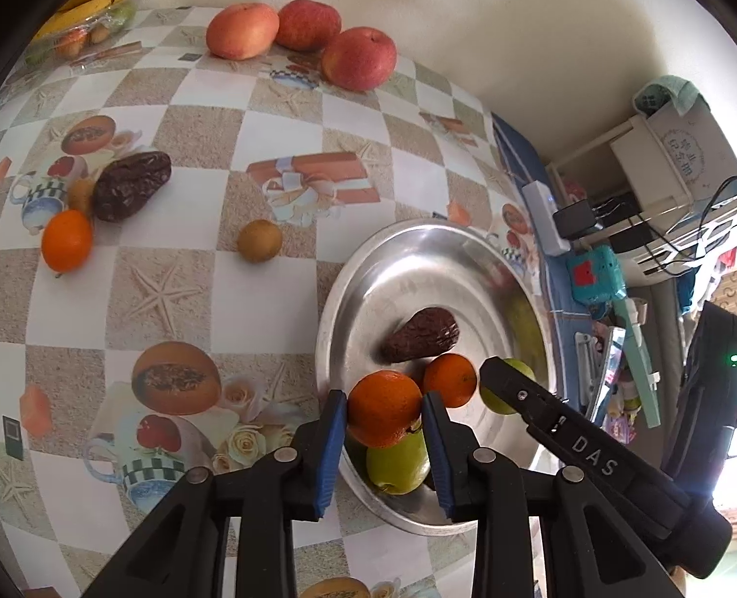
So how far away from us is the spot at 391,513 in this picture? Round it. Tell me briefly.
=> 0.13 m, roughly.
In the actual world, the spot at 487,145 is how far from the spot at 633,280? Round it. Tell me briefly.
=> Best guess: 0.56 m.
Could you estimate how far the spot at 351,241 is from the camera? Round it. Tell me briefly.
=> Roughly 0.21 m from the viewpoint.
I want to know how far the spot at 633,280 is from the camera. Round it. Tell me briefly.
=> 0.54 m or so.
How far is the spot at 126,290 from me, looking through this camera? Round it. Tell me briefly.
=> The depth is 0.13 m.
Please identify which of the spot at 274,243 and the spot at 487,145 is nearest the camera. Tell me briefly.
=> the spot at 274,243
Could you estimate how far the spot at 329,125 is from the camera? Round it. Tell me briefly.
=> About 0.22 m from the camera.
